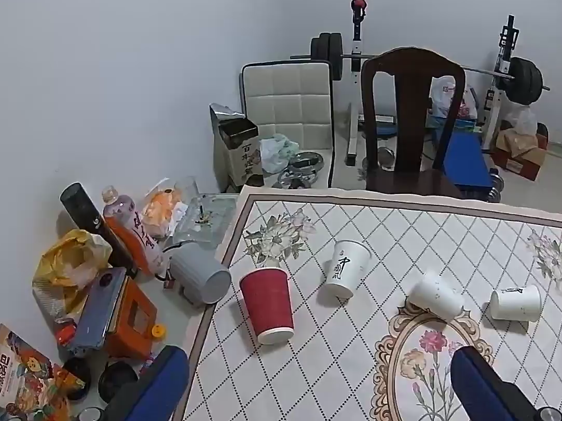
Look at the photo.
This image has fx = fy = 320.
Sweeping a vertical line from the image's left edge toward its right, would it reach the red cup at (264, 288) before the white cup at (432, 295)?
yes
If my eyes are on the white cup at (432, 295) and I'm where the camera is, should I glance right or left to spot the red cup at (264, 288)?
left
